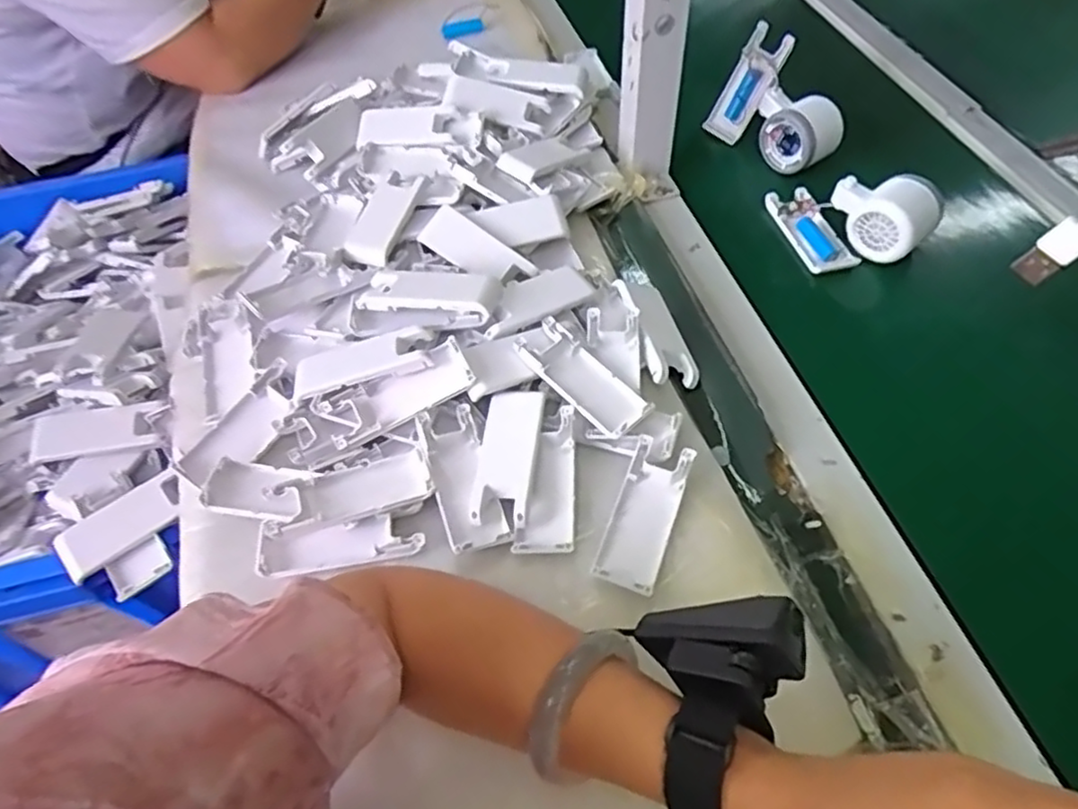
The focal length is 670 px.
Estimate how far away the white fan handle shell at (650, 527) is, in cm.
42.7
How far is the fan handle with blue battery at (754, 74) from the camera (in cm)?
66.6
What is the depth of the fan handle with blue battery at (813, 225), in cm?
59.8
